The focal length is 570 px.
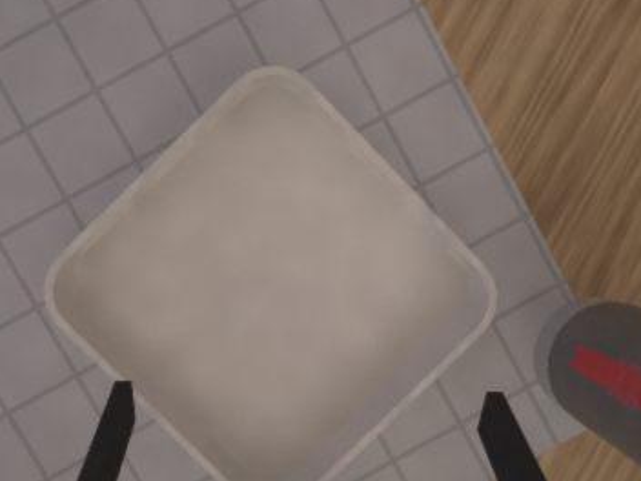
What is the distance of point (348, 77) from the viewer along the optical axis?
0.963 feet

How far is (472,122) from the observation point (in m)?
0.303

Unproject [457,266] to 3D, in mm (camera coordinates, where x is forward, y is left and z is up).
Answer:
(306, -72, -14)

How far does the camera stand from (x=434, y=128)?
301 millimetres

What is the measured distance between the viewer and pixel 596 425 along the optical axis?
26.9 cm

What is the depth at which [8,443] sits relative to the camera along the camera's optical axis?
29.1 centimetres

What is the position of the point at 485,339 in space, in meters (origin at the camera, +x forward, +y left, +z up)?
(0.314, -0.088, -0.053)

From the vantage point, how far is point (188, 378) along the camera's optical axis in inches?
11.62

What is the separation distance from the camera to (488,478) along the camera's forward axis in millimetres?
321

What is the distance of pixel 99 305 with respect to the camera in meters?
0.287

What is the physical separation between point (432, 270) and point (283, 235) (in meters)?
0.081

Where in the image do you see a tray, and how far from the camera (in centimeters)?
[272, 292], 29.6 centimeters
